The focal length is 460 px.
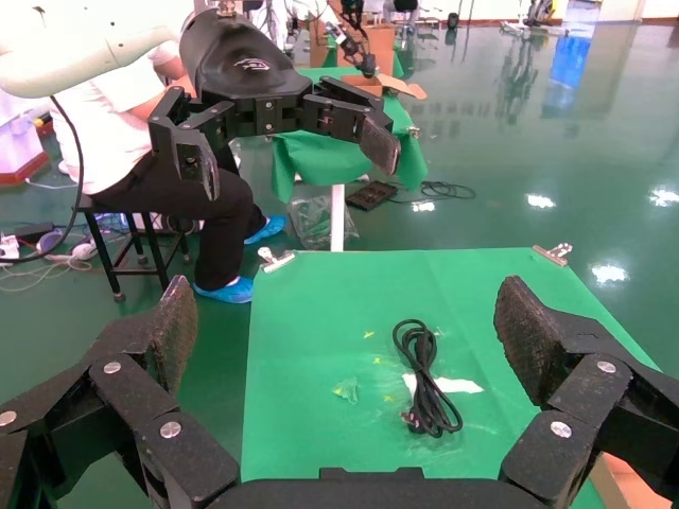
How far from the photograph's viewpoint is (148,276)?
184.7cm

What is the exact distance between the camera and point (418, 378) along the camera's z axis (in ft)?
2.242

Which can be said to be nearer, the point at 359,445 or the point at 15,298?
the point at 359,445

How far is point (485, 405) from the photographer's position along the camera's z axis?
0.671 m

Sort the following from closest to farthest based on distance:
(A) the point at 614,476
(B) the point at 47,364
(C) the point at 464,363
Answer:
1. (A) the point at 614,476
2. (C) the point at 464,363
3. (B) the point at 47,364

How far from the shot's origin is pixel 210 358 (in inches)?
59.91

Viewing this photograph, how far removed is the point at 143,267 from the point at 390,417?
1.528m

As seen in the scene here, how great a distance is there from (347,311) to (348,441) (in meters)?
0.272

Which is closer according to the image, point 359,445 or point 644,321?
point 359,445

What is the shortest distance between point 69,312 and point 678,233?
2.604 metres

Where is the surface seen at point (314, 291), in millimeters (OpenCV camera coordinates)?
(-49, 71, 894)

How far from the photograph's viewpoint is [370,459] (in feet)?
1.949

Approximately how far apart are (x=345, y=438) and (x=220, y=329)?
111.0 centimetres

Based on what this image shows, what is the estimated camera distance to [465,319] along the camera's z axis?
2.733 feet

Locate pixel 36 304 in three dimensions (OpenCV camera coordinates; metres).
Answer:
(-1.153, 0.192, 1.685)

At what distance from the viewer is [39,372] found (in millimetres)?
1415

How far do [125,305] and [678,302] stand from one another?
2056 mm

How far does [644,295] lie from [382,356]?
59.20 inches

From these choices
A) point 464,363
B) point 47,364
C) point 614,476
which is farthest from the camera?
point 47,364

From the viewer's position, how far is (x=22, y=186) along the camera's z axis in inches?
97.22

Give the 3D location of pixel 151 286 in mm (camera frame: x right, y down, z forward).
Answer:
(-746, 128, 1788)

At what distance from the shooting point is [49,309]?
65.49 inches

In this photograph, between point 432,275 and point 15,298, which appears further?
point 15,298
